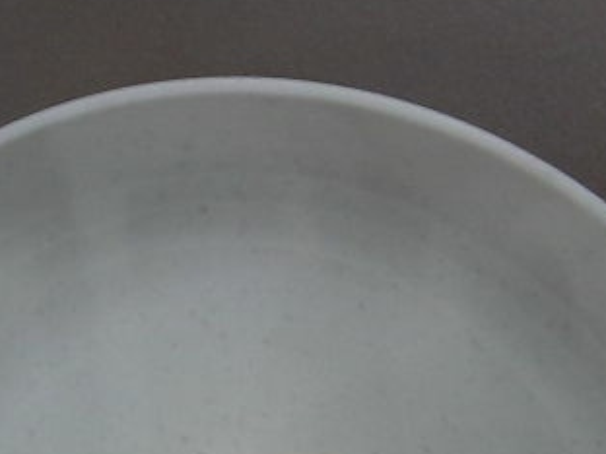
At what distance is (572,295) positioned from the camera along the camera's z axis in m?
0.16

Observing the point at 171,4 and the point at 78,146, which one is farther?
the point at 171,4

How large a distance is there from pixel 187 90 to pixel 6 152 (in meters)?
0.04

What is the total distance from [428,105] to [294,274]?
0.04 m

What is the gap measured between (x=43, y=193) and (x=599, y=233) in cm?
9.8

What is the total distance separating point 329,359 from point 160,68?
0.07 meters

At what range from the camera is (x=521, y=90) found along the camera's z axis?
17.8 centimetres

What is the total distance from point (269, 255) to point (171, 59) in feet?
0.15

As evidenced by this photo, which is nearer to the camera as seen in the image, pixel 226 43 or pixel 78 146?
pixel 78 146

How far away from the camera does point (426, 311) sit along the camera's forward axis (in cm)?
17.2

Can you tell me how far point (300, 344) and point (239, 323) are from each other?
12mm

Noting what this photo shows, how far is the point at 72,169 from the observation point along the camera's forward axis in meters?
0.17

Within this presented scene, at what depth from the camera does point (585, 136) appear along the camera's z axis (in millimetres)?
176

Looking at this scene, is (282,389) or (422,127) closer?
(422,127)

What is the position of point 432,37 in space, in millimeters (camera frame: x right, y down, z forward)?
(25, -37, 180)

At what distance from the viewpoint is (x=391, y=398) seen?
172mm

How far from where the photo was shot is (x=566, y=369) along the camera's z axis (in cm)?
16.8

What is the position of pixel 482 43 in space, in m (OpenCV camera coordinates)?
(0.034, -0.035, 0.179)

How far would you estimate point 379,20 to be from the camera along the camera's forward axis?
0.594 ft

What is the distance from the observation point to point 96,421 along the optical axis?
6.88 inches

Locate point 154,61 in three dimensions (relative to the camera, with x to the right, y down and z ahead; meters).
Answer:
(-0.030, -0.034, 0.183)
